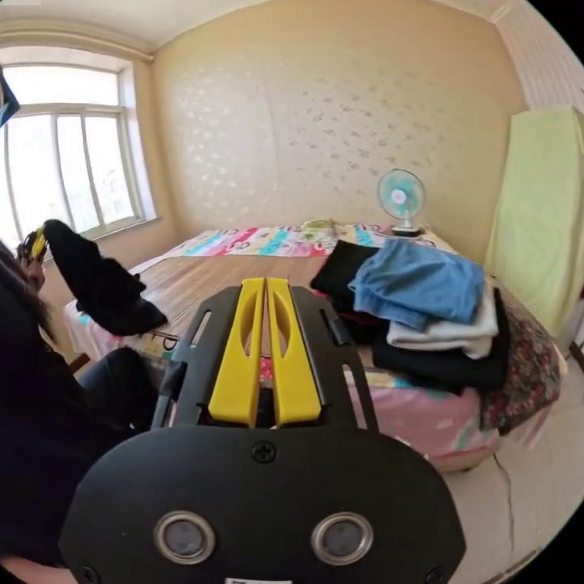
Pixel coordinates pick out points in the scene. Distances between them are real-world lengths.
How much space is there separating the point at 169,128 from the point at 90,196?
3.646 ft

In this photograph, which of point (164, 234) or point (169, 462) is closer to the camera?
point (169, 462)

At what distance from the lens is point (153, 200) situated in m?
1.850

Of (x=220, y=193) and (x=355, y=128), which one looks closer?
(x=355, y=128)

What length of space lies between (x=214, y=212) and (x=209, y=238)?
379mm

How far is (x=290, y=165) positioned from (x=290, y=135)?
10.34 inches

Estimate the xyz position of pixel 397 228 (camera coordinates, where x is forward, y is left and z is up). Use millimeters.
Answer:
(1551, -825, 474)

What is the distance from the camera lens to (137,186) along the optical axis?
1.762 metres

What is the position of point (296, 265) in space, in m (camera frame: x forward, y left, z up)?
(1.093, -0.024, 0.131)

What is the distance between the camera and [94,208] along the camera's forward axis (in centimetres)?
137.3

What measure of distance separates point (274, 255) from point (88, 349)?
1.154 metres

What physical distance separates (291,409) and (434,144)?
7.081ft

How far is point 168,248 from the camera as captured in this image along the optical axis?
209.2 centimetres

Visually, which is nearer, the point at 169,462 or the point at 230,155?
the point at 169,462

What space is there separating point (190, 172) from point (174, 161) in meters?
0.268

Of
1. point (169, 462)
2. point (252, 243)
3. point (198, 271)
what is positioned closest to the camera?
point (169, 462)

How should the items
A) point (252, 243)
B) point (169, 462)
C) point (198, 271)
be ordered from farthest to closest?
1. point (252, 243)
2. point (198, 271)
3. point (169, 462)

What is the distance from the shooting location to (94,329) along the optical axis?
2.235 ft

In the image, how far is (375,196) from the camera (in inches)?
65.48

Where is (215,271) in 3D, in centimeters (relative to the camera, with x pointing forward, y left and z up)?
(112.8, 41.3, 11.2)

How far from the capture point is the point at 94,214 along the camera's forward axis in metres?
1.386

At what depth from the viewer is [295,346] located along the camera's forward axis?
3.22 inches

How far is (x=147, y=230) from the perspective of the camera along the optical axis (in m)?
1.823
